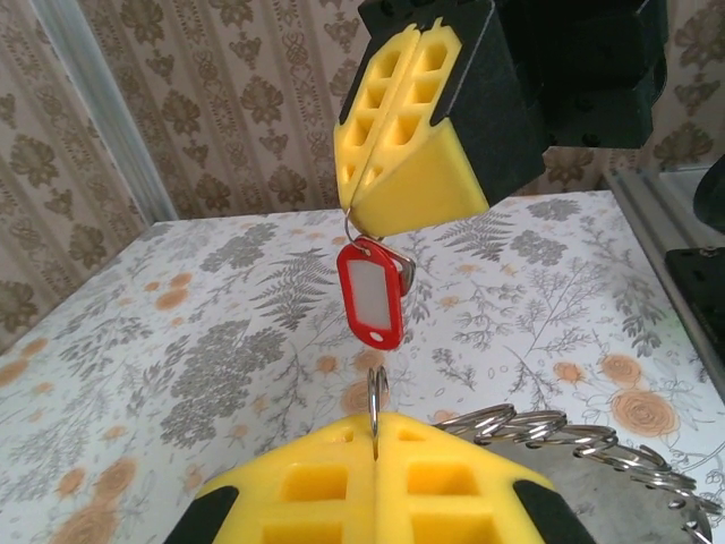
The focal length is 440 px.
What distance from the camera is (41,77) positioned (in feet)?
2.002

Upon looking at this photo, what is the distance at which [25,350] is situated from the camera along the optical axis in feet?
1.669

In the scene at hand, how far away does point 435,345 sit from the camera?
1.304 feet

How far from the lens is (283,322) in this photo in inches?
18.29

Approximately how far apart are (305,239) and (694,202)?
432mm

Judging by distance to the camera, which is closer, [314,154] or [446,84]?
[446,84]

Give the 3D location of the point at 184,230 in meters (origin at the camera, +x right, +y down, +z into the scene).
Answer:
(-0.292, -0.067, 0.705)

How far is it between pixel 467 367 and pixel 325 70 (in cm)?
45.2

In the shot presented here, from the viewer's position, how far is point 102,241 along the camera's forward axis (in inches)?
27.49

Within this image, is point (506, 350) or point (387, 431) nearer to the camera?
point (387, 431)

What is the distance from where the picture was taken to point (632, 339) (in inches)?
14.20

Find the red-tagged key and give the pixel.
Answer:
(370, 297)

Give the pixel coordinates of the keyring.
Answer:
(566,436)

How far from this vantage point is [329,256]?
1.834ft

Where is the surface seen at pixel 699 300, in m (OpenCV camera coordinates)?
(0.280, 0.024, 0.366)

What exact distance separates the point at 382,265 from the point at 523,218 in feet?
1.488

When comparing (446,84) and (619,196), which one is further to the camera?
(619,196)

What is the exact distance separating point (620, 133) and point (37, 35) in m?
0.766

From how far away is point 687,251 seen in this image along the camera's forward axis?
0.422 m
